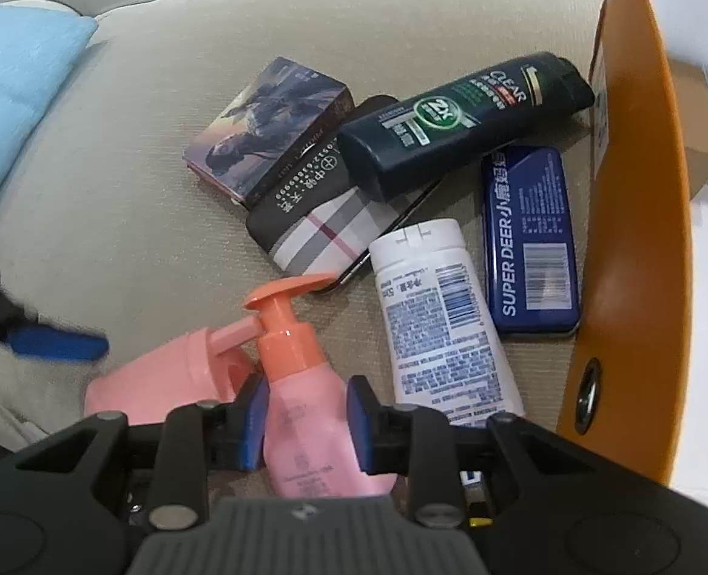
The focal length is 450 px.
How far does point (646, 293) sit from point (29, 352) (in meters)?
0.246

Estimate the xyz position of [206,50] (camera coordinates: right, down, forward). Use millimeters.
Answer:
(-122, -201, 332)

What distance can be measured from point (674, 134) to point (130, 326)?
284mm

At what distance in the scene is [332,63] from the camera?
283 mm

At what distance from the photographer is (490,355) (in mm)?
185

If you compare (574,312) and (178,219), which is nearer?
(574,312)

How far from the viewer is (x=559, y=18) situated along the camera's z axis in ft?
0.838

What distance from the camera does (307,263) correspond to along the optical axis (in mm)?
222

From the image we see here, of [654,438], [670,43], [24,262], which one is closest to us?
[654,438]

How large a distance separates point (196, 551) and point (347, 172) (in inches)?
7.80

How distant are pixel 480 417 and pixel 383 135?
0.417 ft

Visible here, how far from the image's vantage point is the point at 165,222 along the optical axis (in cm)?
27.4

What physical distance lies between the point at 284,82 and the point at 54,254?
224mm

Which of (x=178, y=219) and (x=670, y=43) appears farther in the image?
(x=178, y=219)

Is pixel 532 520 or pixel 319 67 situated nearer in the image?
pixel 532 520

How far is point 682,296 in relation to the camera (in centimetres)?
8.4

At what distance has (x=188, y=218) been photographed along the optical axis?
0.882 ft

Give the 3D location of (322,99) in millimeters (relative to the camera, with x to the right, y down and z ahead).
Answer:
(-16, -105, 239)

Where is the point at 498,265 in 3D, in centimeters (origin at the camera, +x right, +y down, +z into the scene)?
(6.7, -1.0, 20.2)

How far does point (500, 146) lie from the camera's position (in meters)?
0.210

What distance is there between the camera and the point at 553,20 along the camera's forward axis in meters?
0.255

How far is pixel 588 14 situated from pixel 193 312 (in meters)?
0.340

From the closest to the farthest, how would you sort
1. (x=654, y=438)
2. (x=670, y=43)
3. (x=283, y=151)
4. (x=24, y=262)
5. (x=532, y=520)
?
(x=532, y=520), (x=654, y=438), (x=670, y=43), (x=283, y=151), (x=24, y=262)
